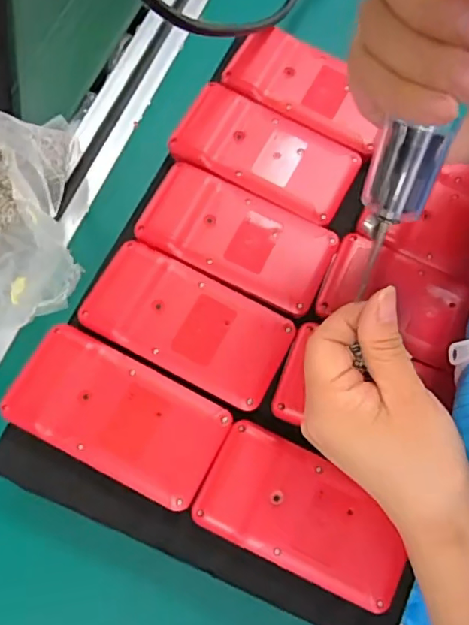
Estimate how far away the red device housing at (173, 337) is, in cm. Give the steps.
Edge pixels: (99, 279), (276, 373)
Actual span ≈ 12.0 cm
Apparent span = sqrt((276 - 99)^2 + (373 - 279)^2) = 200 px
Focal length ≈ 550 px
Depth = focal length * actual span / apparent span = 550 * 12.0 / 200 = 33.0 cm
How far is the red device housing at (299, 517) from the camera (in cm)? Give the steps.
Edge pixels: (210, 467), (404, 565)
Actual span ≈ 12.1 cm
Apparent span = sqrt((404 - 210)^2 + (565 - 467)^2) = 217 px
Depth = focal length * actual span / apparent span = 550 * 12.1 / 217 = 30.7 cm
